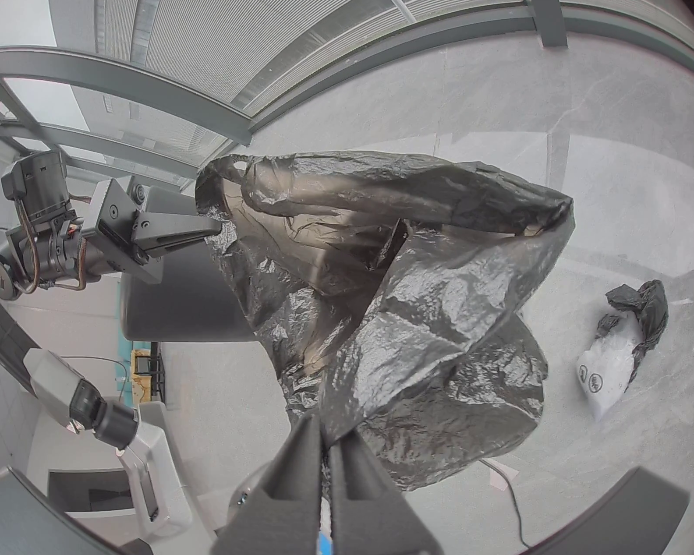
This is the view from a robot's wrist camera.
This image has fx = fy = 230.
1. Between the point at [175, 367] and the point at [174, 447], what's closest to the camera?
The point at [174, 447].
2. Could you work out the distance between the point at [143, 316] and the point at [442, 97]?
31.1 inches.
3. Which sits in front relative to the camera, the point at [212, 334] or the point at [216, 227]?
The point at [216, 227].
4. Give the 3D distance separating the point at [216, 227] and the point at [296, 83].
42.8 inches.
5. The point at [442, 97] — depth?
18.1 inches.
6. The point at [143, 316] is how far from the camera?
11.3 inches.
7. Let me know the depth of the point at [296, 83].
32.7 inches.
